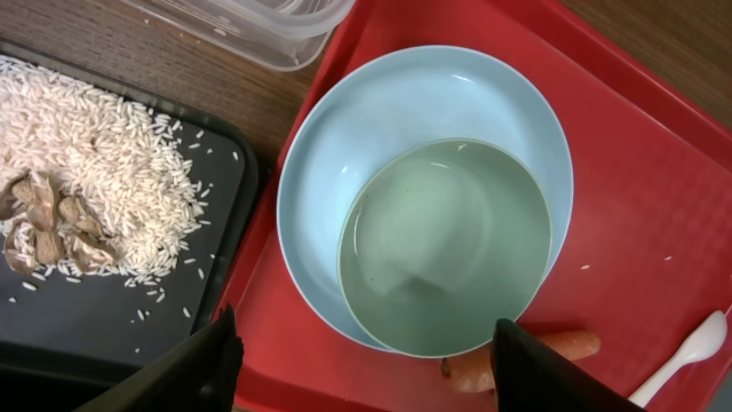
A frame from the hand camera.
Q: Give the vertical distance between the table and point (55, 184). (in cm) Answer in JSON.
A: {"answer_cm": 1.8}
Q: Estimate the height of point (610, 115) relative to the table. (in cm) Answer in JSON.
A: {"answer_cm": 0.0}
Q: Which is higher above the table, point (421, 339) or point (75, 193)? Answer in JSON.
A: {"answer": "point (421, 339)"}
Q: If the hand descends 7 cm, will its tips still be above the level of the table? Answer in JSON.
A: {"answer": true}
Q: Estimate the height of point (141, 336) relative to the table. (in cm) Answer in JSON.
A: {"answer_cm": 0.0}
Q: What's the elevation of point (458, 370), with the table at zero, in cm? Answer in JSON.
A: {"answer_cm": 3.0}
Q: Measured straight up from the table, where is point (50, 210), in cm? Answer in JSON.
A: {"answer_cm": 2.1}
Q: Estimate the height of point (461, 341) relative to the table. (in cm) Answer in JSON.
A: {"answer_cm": 4.3}
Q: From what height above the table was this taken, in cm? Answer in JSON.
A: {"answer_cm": 22.2}
